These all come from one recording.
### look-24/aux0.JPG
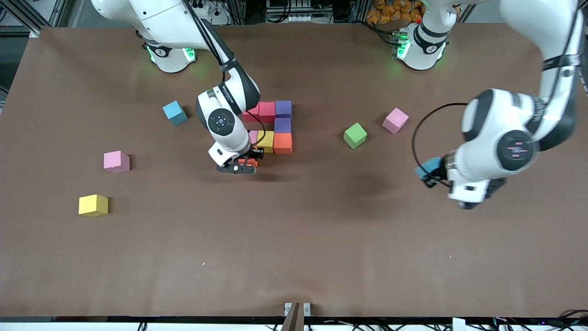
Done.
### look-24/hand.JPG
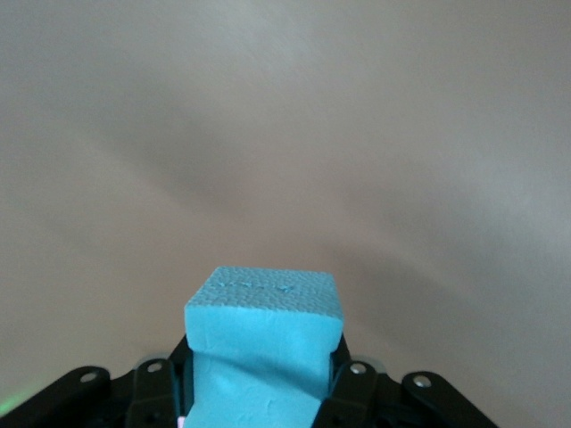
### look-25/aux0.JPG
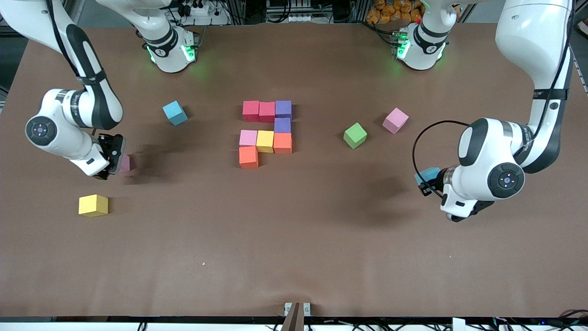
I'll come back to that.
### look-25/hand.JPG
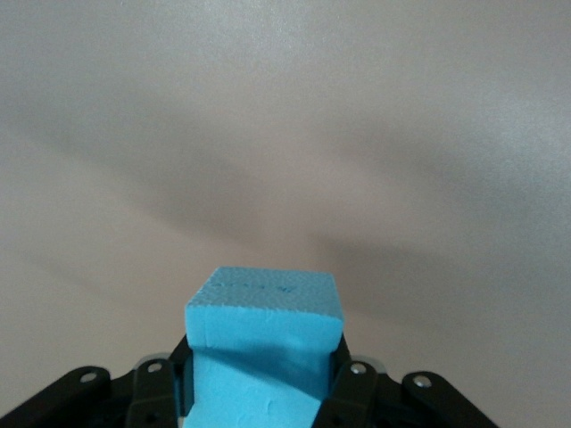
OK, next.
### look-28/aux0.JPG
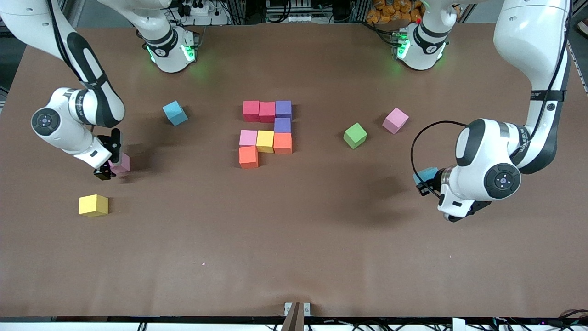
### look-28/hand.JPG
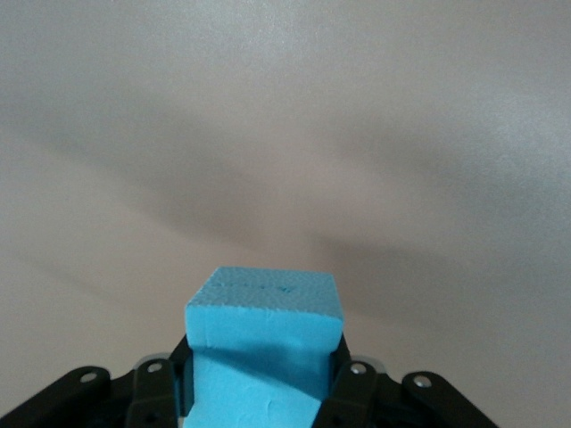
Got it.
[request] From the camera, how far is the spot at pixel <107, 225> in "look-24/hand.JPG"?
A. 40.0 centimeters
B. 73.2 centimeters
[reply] A
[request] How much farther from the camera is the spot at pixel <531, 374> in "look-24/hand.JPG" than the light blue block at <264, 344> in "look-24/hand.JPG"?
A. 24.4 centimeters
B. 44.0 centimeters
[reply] A
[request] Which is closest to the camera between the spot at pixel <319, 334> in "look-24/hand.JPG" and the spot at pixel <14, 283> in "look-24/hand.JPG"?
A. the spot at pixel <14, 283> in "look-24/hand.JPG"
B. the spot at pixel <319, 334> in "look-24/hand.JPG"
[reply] B
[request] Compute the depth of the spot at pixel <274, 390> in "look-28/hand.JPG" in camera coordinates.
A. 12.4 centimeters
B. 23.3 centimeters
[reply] A
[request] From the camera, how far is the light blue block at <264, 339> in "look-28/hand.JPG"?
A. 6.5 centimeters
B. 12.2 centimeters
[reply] B
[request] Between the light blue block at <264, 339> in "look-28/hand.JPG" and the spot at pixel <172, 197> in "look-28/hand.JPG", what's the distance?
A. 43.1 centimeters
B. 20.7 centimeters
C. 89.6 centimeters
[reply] B
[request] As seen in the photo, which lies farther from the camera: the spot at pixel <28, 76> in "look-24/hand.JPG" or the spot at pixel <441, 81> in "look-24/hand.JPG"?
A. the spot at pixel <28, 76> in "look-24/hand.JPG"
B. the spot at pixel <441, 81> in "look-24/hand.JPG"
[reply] A
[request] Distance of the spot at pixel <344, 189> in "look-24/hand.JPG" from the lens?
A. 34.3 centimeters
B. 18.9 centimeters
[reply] A
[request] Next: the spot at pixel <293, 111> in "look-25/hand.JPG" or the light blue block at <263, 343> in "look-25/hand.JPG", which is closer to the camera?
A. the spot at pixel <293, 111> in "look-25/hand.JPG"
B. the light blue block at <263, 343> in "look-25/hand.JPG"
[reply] B
